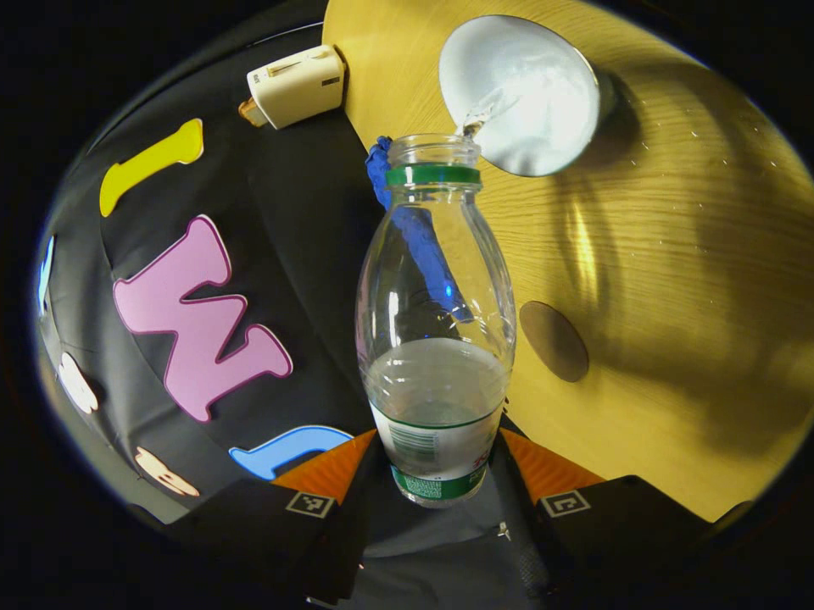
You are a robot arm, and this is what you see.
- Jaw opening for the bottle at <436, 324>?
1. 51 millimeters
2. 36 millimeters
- 1. 51 millimeters
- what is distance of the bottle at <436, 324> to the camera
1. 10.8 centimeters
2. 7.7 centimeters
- 2. 7.7 centimeters
